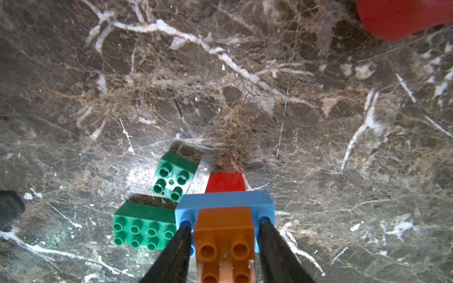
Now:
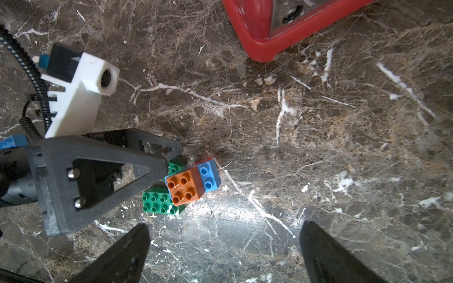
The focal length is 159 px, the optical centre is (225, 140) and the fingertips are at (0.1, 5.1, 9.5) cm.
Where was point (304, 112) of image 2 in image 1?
[393, 133]
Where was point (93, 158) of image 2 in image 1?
out of view
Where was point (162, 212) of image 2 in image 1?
[147, 247]
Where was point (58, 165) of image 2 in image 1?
out of view
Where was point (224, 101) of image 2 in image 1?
[281, 88]
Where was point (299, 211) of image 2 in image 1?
[339, 250]
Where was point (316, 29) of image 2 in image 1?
out of view
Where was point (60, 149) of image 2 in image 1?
out of view
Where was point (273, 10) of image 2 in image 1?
out of view
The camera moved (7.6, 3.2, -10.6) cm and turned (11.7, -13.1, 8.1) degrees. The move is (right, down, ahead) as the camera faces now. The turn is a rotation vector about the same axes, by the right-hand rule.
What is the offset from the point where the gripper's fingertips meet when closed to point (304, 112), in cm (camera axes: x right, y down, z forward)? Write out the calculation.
Same point in image 1: (393, 133)
Lens distortion: small
Without the rotation = (393, 133) rotated by (-11.7, 13.1, -8.1) degrees = (494, 134)
Disparity in x = 494 - 304 = 190 px
Pixels from centre = 494 - 225 = 269 px
Depth = (focal length · move right - pixels from centre · move ahead) / disparity = (159 · 7.6 - 269 · (-10.6)) / 190 = (1208.4 - (-2851.4)) / 190 = 4059.8 / 190 = 21.4 cm
Right of the camera ≈ 10.6 cm
Down from the camera ≈ -3.6 cm
From the fingertips = (right, down, depth) - fingertips = (10.6, -3.6, 21.4) - (0.1, 5.1, 9.5) = (10.5, -8.7, 11.9) cm
Is that point where the fingertips would close? no
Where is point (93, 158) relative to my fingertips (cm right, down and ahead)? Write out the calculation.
Same point in image 1: out of view, so can't triangulate
Depth by eye ≈ 12.0 cm
Right of the camera ≈ -10.0 cm
Down from the camera ≈ 1.2 cm
From the fingertips = (right, down, depth) - fingertips = (-10.0, 1.2, 12.0) - (0.1, 5.1, 9.5) = (-10.1, -3.9, 2.5) cm
Is that point where the fingertips would close? no
